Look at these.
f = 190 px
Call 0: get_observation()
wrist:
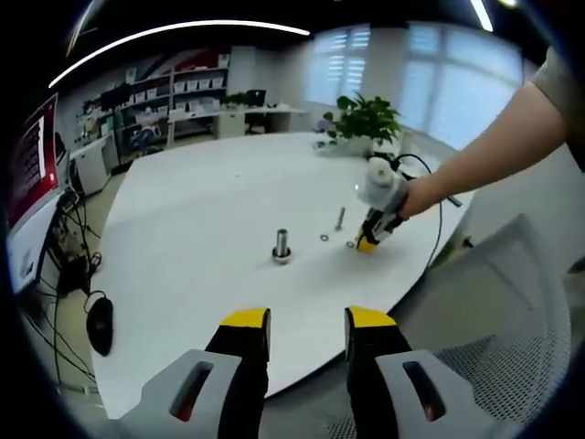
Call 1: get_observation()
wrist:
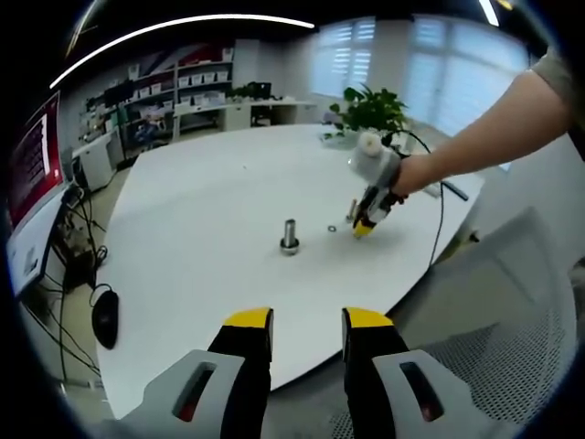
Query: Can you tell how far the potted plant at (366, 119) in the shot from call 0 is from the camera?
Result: The camera is 83.3 cm from the potted plant at (366, 119) in the shot from call 0.
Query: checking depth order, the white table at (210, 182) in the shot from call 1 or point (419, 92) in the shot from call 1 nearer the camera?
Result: The white table at (210, 182) in the shot from call 1 sits closer.
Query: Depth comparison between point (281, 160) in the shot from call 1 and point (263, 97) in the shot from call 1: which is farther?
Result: Point (263, 97) in the shot from call 1 is more distant.
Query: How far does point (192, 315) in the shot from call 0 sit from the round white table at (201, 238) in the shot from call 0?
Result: It's about 18.3 cm.
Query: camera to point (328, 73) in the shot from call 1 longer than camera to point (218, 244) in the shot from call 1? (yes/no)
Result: Yes
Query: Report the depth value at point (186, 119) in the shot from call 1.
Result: About 363.7 cm.
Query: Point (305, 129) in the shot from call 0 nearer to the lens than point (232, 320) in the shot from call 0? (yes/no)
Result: No
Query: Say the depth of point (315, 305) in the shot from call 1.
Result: That's 28.5 cm.
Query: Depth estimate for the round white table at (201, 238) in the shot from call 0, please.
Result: It's 37.9 cm away.
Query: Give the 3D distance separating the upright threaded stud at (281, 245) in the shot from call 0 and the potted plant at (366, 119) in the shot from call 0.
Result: Straight line: 81.7 cm.
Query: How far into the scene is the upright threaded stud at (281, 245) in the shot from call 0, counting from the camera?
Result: Maybe 33.8 cm.
